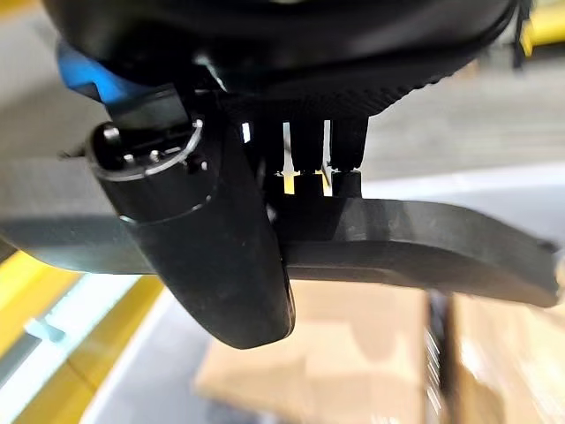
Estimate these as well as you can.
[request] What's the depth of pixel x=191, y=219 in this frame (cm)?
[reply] 5.3
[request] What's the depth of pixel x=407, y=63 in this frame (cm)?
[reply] 4.8
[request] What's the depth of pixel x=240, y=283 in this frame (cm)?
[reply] 6.8
